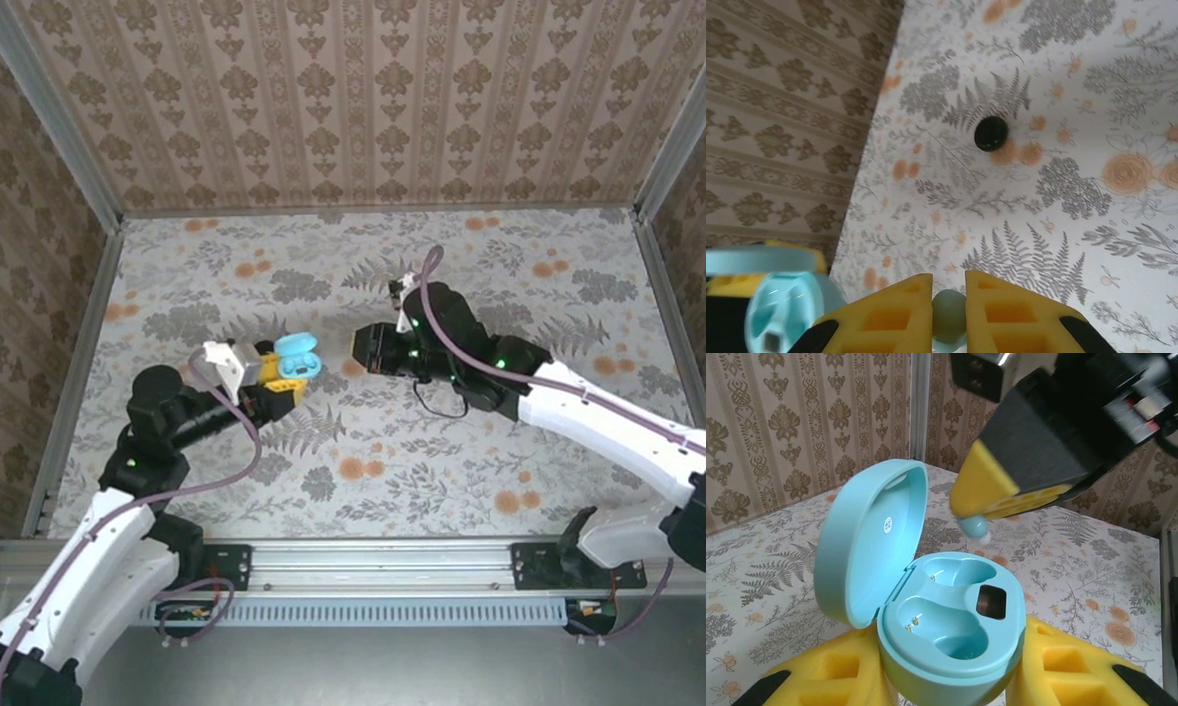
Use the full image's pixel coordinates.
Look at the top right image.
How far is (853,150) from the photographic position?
696 millimetres

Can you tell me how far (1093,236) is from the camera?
284mm

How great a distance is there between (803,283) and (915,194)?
35.7 cm

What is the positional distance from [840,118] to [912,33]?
0.814ft

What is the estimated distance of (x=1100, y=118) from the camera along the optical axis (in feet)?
1.002

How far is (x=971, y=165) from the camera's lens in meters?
0.412

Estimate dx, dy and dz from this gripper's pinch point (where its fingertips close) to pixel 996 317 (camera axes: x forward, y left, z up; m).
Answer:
(-0.021, -0.012, 0.000)

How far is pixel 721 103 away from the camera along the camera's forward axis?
0.510m

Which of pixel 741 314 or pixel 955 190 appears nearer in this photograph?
pixel 741 314

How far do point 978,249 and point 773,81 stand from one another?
0.509 metres

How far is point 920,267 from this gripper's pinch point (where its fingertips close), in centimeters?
35.9

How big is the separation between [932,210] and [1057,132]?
21.4cm

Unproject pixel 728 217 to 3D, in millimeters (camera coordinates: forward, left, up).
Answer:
(541, 410, -80)

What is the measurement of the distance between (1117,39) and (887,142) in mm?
412

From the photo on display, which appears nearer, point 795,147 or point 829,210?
point 795,147

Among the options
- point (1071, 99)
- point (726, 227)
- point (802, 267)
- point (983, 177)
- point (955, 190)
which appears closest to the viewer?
point (802, 267)

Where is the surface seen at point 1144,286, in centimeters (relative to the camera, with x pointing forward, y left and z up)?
(24.8, -17.5, -9.6)

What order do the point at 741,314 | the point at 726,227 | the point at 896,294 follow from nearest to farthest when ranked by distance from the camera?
the point at 896,294 → the point at 741,314 → the point at 726,227

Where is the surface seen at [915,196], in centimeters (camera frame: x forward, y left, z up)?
(48.1, 4.8, -3.4)

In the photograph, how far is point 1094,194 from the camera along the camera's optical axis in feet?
0.960

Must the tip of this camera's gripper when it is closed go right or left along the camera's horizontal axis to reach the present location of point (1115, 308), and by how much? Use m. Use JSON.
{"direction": "right", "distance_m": 0.155}

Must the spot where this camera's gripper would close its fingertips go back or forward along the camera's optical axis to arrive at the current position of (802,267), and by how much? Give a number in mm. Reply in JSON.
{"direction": "forward", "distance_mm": 19}

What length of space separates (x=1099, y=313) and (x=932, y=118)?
0.364 m

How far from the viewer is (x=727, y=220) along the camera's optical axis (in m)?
0.540

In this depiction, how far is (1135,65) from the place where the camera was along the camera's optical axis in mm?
293

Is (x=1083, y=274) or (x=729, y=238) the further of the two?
(x=729, y=238)

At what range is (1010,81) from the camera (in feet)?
1.308
